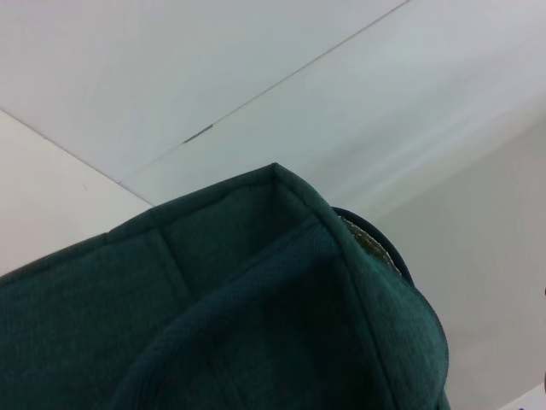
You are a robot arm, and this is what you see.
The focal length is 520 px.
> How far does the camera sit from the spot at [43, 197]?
Depth: 462 millimeters.
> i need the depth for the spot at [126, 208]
About 657 millimeters from the camera.
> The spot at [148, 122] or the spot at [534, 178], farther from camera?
The spot at [534, 178] is further away.
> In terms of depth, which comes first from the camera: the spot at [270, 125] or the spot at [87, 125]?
It looks like the spot at [87, 125] is nearer.
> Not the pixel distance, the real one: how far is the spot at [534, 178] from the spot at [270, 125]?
1222 millimeters or so.
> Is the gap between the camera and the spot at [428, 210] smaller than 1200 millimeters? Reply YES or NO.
NO
